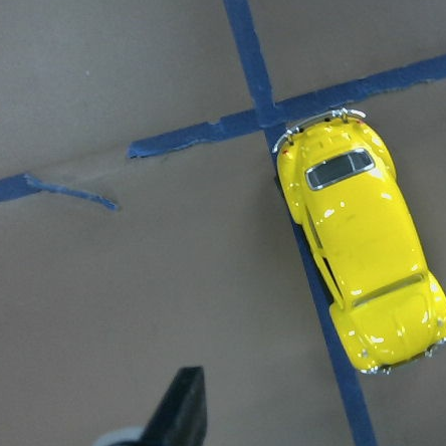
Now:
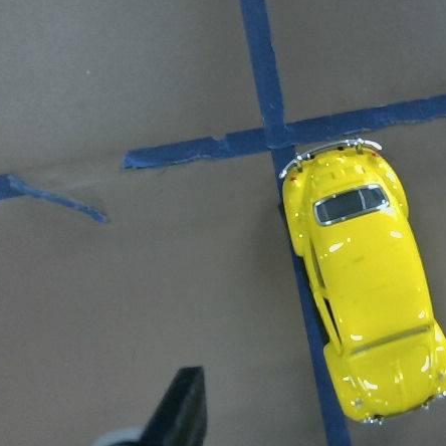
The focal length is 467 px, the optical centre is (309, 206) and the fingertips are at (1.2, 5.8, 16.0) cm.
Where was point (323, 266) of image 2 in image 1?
[319, 228]
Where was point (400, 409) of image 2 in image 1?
[405, 357]
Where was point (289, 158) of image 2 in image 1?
[281, 134]
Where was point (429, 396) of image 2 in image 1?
[431, 344]
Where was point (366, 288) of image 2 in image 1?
[360, 244]
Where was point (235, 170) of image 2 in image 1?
[232, 150]
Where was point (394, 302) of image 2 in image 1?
[387, 254]
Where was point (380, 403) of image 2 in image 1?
[386, 353]
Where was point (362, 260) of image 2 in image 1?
[353, 218]
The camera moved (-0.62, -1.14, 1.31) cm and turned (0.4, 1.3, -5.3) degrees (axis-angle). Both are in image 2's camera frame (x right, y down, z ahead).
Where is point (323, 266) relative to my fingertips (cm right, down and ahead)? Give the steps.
Same point in image 1: (319, 228)
Lens distortion: small
Without the rotation = (319, 228) rotated by (-0.4, -1.3, 5.3) degrees = (306, 232)
Parallax in y = 232 - 266 = -34 px
Pixels from centre = 232 - 206 = 26 px
Depth = (focal length · move down - pixels from centre · move ahead) / parallax = (467 · (-1.14) - 26 · 1.31) / (-34) = (-532.38 - 34.06) / (-34) = -566.44 / (-34) = 16.7 cm
Right of the camera = (x - centre x) · depth / focal length = (323 - 309) · 16.7 / 467 = 0.5 cm
Down from the camera = (y - centre y) · depth / focal length = (266 - 206) · 16.7 / 467 = 2.1 cm
From the fingertips = (right, down, depth) - fingertips = (0.5, 2.1, 16.7) - (1.2, 5.8, 16.0) = (-0.7, -3.7, 0.7) cm
Is that point where the fingertips would close? no
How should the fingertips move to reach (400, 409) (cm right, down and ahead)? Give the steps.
Same point in image 1: (405, 357)
Lens distortion: small
Without the rotation = (405, 357) rotated by (-0.4, -1.3, 5.3) degrees = (380, 368)
Parallax in y = 368 - 409 = -41 px
Pixels from centre = 368 - 206 = 162 px
Depth = (focal length · move down - pixels from centre · move ahead) / parallax = (467 · (-1.14) - 162 · 1.31) / (-41) = (-532.38 - 212.22) / (-41) = -744.6 / (-41) = 18.2 cm
Right of the camera = (x - centre x) · depth / focal length = (400 - 309) · 18.2 / 467 = 3.5 cm
Down from the camera = (y - centre y) · depth / focal length = (409 - 206) · 18.2 / 467 = 7.9 cm
From the fingertips = (right, down, depth) - fingertips = (3.5, 7.9, 18.2) - (1.2, 5.8, 16.0) = (2.3, 2.1, 2.2) cm
Is that point where the fingertips would close? no
